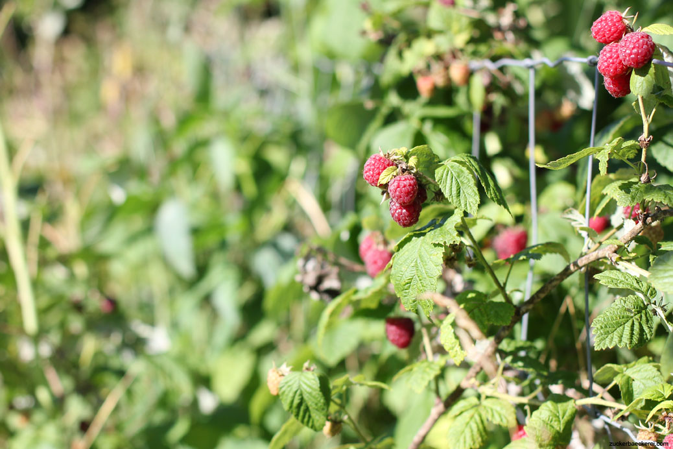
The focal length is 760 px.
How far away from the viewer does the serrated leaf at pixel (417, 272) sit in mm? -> 411
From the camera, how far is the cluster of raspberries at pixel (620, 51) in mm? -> 407
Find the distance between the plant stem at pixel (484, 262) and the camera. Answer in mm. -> 443
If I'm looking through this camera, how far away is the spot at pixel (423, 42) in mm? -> 661
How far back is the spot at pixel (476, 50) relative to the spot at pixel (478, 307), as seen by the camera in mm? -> 199
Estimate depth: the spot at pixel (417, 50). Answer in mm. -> 663
